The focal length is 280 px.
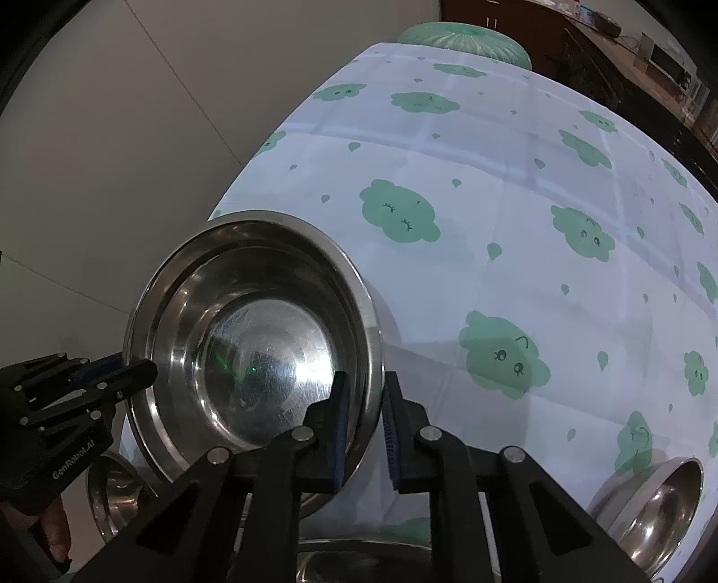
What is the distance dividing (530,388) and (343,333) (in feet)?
0.405

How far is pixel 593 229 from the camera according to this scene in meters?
0.164

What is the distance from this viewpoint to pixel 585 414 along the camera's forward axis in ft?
0.431

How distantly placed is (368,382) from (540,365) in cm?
11.7

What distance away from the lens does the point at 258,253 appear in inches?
6.52

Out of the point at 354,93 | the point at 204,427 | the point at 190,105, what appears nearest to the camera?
the point at 204,427

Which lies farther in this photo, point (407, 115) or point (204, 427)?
point (407, 115)

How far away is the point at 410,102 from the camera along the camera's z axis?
23.3 centimetres

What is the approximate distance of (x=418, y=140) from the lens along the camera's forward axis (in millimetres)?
214

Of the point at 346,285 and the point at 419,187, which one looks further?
the point at 419,187

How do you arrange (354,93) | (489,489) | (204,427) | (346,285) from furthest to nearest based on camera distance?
(354,93) → (204,427) → (346,285) → (489,489)

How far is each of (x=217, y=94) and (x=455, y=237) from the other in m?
0.545

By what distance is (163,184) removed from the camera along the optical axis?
0.365 meters

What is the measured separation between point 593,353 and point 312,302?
0.656ft

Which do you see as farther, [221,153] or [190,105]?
[221,153]

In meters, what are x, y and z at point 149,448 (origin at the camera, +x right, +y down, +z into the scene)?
(-0.141, 0.093, 0.124)

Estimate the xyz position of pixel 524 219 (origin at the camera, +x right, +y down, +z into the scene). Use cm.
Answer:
(12.5, -6.8, 17.7)

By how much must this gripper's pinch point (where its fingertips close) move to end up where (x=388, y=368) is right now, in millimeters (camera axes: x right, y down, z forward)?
(16, 0, 37)

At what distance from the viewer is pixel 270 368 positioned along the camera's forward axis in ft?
0.580

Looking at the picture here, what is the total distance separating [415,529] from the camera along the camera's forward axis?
5.27 inches

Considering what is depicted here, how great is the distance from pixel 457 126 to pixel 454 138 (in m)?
0.021

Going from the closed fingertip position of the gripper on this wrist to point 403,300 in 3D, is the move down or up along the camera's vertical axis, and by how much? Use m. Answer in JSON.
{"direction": "up", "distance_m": 0.042}

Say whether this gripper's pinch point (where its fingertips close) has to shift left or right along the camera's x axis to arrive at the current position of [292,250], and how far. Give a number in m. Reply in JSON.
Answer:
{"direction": "left", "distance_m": 0.041}

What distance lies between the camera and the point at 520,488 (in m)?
0.052

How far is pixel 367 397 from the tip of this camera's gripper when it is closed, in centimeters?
1.7

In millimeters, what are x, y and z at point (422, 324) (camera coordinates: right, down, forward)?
(38, 10, 170)

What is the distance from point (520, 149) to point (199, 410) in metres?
0.352
